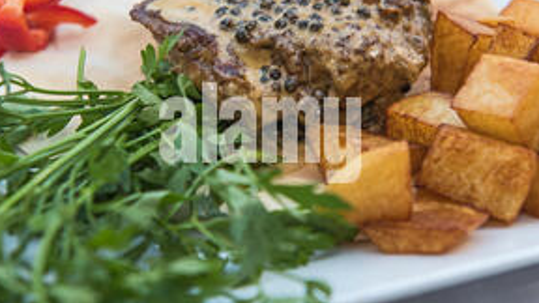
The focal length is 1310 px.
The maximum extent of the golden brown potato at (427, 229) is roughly 1.5 inches.
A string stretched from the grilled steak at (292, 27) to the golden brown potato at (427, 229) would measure 4.1 inches.
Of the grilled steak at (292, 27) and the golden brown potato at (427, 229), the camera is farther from the grilled steak.
